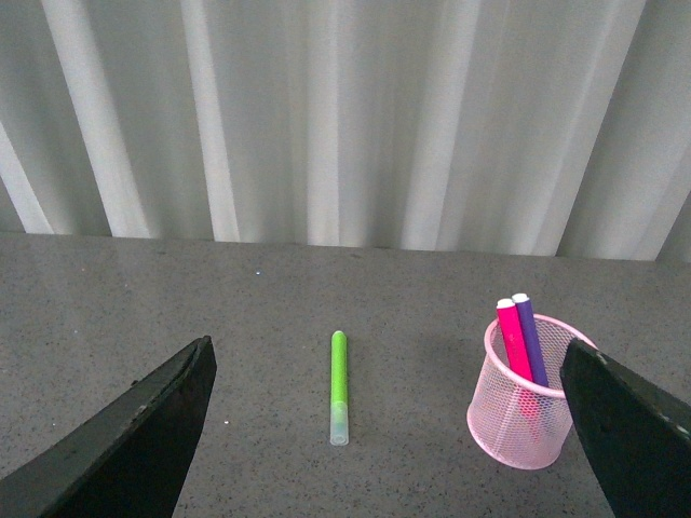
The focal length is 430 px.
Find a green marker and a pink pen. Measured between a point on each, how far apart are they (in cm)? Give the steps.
Green marker: pixel (339, 342), depth ≈ 46.3 cm
Pink pen: pixel (510, 323), depth ≈ 32.4 cm
Gap in the image plane ≈ 13.6 cm
Depth gap = 46.3 − 32.4 = 13.9 cm
Total distance = √(gap in the image plane² + depth gap²) = √(13.6² + 13.9²) = 19.4 cm
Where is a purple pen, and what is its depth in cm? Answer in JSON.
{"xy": [522, 301], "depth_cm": 32.4}
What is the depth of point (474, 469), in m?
0.35
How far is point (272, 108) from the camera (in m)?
0.59
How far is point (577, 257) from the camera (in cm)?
70.8
